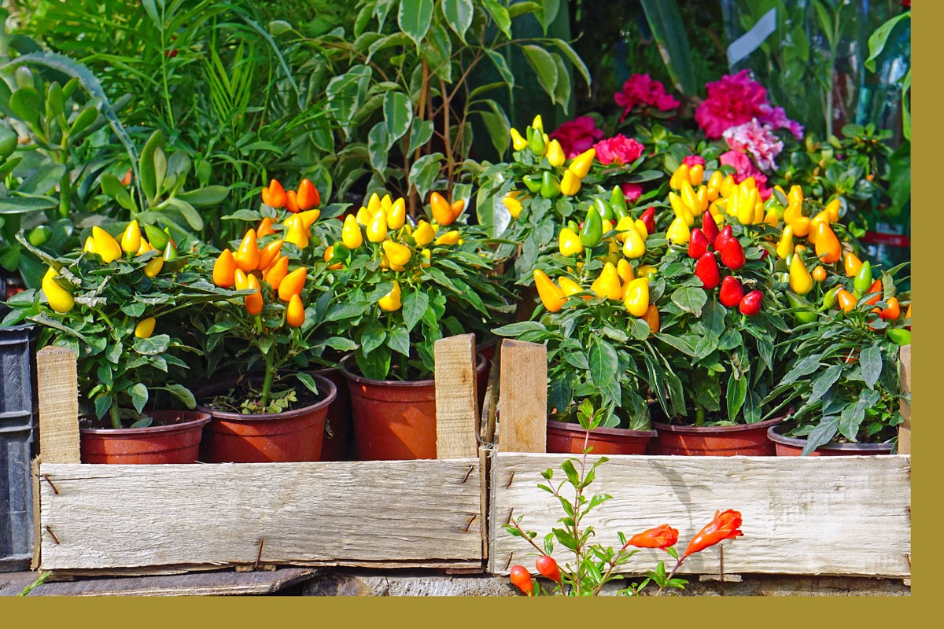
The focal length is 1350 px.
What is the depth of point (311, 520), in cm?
116.7
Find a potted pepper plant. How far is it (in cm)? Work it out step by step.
Position in the image: (267, 337)
Edge pixels: (259, 459), (278, 185)
Size in the image = √((278 − 259)² + (459 − 185)²) = 275 px
True size ≈ 25.1 cm
Depth = focal length × true size / size in the image = 1350 × 25.1 / 275 = 123.2 cm
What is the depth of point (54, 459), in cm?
115.4
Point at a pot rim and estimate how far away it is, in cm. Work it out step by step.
Position in the image: (397, 382)
Edge pixels: (344, 377), (484, 367)
Size in the image = √((484 − 344)² + (377 − 367)²) = 140 px
True size ≈ 13.3 cm
Depth = focal length × true size / size in the image = 1350 × 13.3 / 140 = 128.2 cm
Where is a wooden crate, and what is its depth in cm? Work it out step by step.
Position in the image: (259, 496)
Edge pixels: (37, 504), (482, 492)
Size in the image = √((482 − 37)² + (504 − 492)²) = 445 px
True size ≈ 38.3 cm
Depth = focal length × true size / size in the image = 1350 × 38.3 / 445 = 116.2 cm
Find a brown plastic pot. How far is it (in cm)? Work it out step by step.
Position in the image: (393, 415)
Edge pixels: (352, 413), (435, 419)
Size in the image = √((435 − 352)² + (419 − 413)²) = 83 px
True size ≈ 7.9 cm
Depth = focal length × true size / size in the image = 1350 × 7.9 / 83 = 128.5 cm
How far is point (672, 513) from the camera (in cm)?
115.5
